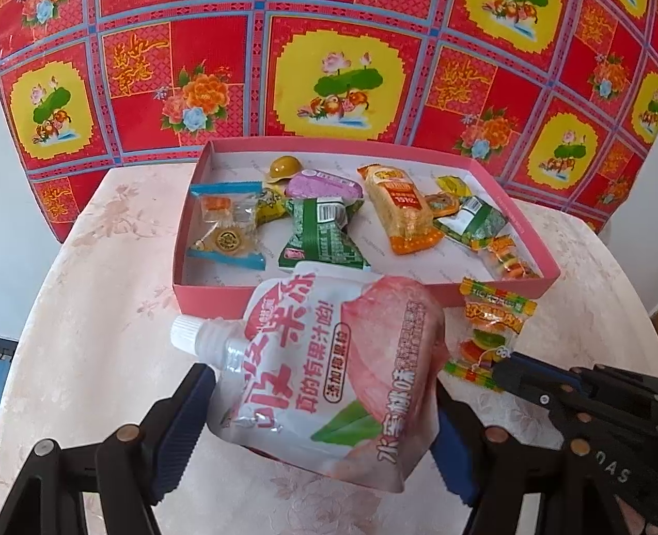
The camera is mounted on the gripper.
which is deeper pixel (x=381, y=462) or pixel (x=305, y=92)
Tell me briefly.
Probably pixel (x=305, y=92).
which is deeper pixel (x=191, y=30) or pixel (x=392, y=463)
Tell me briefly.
Probably pixel (x=191, y=30).
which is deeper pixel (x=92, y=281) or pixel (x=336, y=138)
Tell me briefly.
Probably pixel (x=336, y=138).
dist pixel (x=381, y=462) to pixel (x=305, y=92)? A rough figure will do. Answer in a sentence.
I get 27 cm.
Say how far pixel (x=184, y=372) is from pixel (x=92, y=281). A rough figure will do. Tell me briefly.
Around 10 cm, point to point.
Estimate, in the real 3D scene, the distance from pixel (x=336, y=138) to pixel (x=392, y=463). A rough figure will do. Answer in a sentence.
My estimate is 27 cm.
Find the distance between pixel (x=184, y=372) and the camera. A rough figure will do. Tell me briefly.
Roughly 15 cm from the viewpoint.
